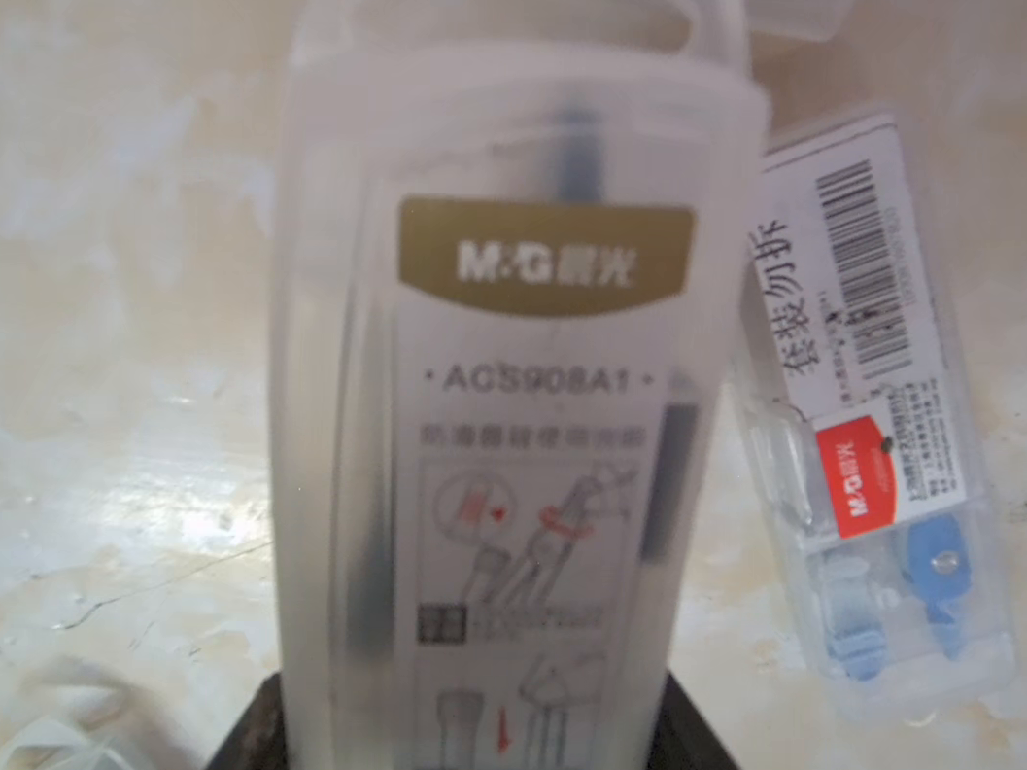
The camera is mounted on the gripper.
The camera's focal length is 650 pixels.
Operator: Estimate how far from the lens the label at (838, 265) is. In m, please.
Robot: That's 0.127 m.
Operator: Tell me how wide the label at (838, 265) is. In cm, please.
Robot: Approximately 3.1 cm.
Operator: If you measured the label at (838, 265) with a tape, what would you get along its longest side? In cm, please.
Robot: About 7.6 cm, I think.
